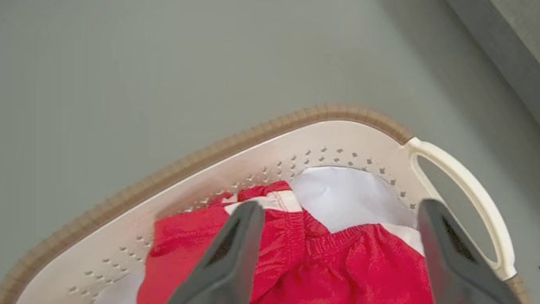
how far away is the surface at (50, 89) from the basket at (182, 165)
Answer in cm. Roughly 26.9 centimeters.
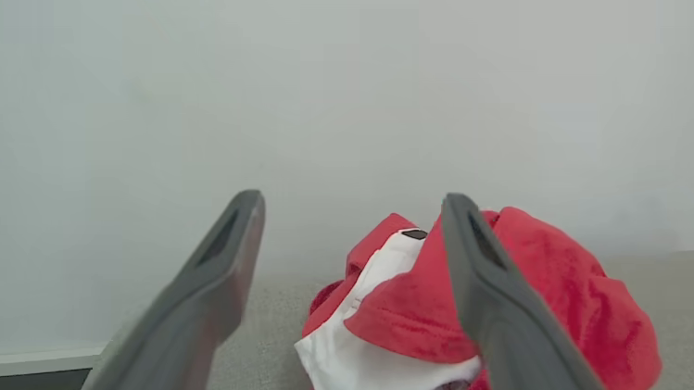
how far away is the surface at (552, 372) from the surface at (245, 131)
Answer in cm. Roughly 54.4 centimeters.
